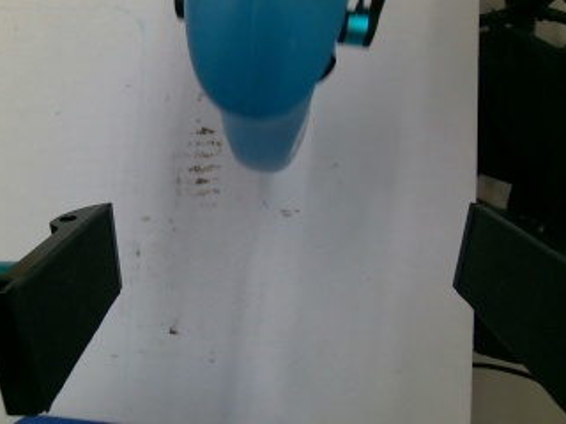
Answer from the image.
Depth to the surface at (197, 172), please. Its depth is about 13.3 inches.
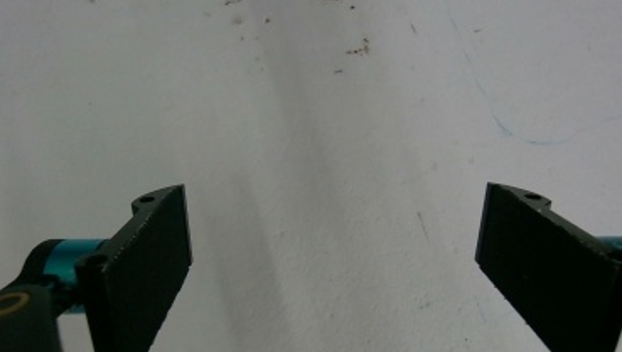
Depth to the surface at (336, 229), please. Its depth is about 7.1 inches.
